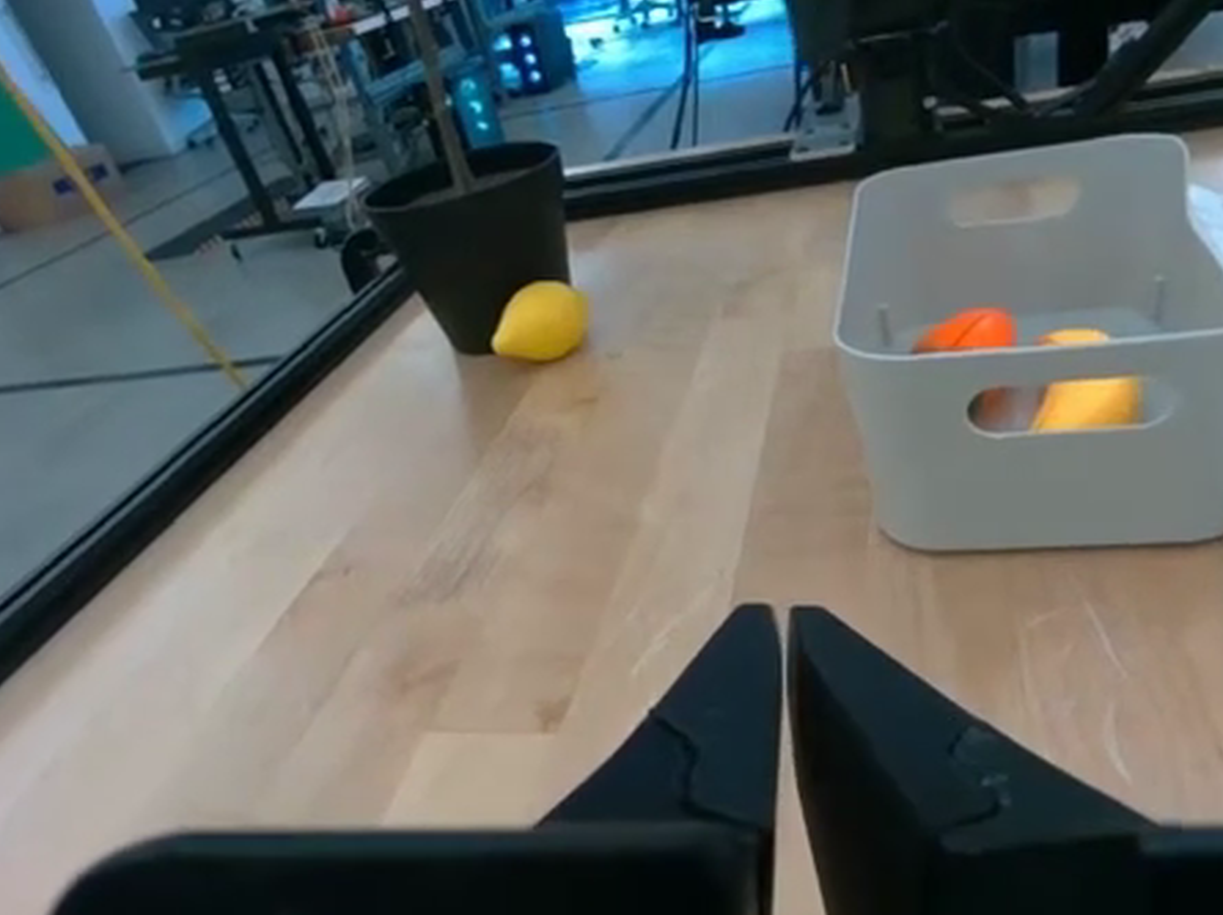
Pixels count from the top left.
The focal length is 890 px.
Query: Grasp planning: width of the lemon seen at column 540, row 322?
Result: 4.6 centimeters
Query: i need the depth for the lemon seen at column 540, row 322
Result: 49.9 centimeters
